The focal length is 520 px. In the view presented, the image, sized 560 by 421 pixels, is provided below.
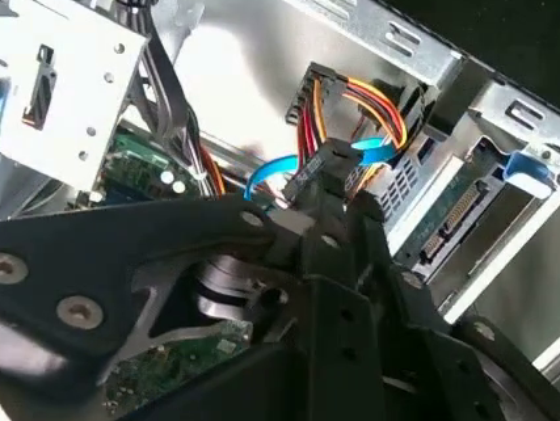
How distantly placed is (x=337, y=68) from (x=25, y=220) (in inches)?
10.73

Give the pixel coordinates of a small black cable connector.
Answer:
[329, 171]

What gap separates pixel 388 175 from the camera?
25.5cm

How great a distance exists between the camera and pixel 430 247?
207 millimetres

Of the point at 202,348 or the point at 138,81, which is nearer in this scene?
the point at 138,81

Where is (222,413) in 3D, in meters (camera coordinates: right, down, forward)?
(-0.008, 0.027, 0.069)

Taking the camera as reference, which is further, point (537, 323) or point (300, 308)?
point (537, 323)

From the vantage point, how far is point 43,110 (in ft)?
0.577

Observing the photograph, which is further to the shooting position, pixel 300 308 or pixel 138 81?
pixel 138 81

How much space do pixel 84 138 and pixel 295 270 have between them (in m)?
0.103

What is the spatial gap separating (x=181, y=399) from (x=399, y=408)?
0.121 feet

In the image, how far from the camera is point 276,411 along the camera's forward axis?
2.88 inches

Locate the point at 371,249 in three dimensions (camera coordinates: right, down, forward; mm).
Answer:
(23, 10, 130)

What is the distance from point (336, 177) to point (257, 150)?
0.208 metres

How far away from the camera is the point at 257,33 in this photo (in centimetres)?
31.9

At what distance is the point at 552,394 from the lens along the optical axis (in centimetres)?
10.4

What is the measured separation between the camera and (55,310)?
0.070 m

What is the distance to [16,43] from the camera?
0.544 feet
